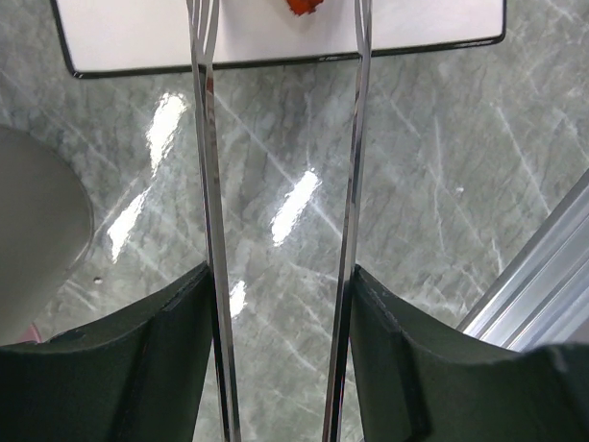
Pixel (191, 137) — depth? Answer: about 21.7 centimeters
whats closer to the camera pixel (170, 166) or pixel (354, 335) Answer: pixel (354, 335)
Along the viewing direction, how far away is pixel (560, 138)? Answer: about 24.3 centimeters
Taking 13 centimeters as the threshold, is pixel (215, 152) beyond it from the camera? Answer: yes
